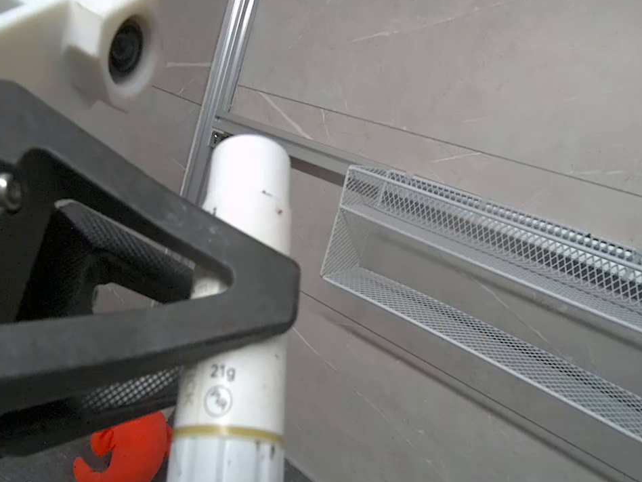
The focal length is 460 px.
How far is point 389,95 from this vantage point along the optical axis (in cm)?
66.0

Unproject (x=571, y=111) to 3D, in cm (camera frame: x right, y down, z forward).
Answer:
(27.1, -13.1, 54.9)

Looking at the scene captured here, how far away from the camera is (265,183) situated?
4.74 inches

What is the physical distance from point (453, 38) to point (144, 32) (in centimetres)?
54.4

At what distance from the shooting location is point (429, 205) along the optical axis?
0.589 m

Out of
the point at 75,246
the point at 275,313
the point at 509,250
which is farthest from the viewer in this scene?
the point at 509,250

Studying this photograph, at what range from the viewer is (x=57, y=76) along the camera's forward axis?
141 millimetres

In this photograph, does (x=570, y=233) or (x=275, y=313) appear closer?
(x=275, y=313)

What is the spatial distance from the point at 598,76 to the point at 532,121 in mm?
70

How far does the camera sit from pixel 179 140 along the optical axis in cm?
77.1

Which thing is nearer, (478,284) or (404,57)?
(478,284)

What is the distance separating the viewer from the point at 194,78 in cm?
76.2

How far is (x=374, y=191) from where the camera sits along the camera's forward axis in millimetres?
605

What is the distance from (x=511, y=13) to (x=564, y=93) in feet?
0.370

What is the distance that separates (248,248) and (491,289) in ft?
1.741

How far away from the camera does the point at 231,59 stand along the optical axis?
2.577 ft

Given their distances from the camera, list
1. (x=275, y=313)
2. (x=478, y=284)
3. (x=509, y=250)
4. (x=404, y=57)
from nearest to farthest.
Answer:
(x=275, y=313), (x=509, y=250), (x=478, y=284), (x=404, y=57)

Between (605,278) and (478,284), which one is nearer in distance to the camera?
(605,278)

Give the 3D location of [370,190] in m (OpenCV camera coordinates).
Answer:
(0.057, -0.058, 0.597)

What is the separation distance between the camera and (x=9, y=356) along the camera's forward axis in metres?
0.074

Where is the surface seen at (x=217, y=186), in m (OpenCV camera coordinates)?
(-0.029, -0.013, 0.121)

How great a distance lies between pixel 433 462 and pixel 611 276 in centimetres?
29.5

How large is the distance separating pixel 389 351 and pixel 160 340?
579mm
